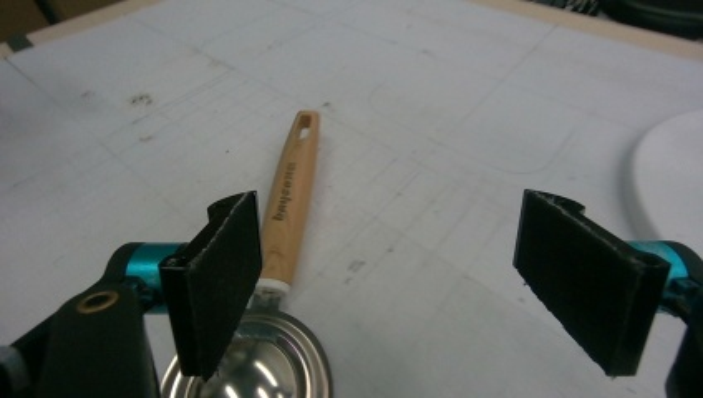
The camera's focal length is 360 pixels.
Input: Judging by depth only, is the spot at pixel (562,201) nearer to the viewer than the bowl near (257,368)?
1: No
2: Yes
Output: 2
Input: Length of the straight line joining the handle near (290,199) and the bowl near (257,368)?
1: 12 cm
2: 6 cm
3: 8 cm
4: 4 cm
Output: 3
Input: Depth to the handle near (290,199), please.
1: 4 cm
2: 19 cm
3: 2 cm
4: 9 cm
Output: 2
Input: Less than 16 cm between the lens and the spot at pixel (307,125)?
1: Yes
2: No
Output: 2
